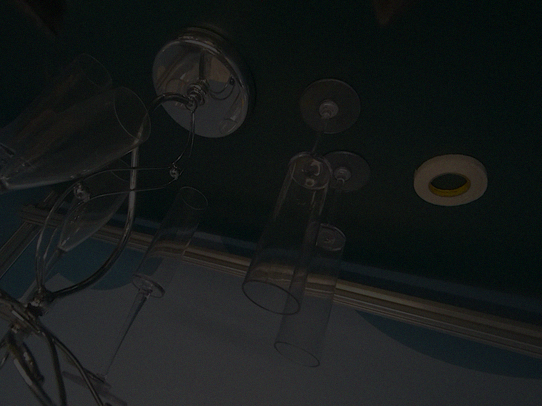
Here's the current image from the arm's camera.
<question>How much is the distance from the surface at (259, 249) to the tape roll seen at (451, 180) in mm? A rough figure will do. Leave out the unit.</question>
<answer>279</answer>
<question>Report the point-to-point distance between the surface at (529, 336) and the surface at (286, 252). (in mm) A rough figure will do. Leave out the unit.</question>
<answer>421</answer>
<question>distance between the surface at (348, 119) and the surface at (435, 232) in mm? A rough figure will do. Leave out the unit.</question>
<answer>213</answer>
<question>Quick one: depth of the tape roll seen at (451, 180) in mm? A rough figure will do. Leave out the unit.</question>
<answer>416</answer>
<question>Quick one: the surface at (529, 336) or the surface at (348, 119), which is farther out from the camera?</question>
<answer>surface at (529, 336)</answer>
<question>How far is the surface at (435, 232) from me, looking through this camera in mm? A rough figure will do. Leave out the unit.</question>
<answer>485</answer>
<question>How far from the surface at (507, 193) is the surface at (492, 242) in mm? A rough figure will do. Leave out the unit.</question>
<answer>85</answer>
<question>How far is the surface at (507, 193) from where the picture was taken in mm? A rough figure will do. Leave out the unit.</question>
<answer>410</answer>
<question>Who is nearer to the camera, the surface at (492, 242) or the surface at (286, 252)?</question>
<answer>surface at (286, 252)</answer>
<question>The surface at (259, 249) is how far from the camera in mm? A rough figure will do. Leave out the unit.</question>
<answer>256</answer>
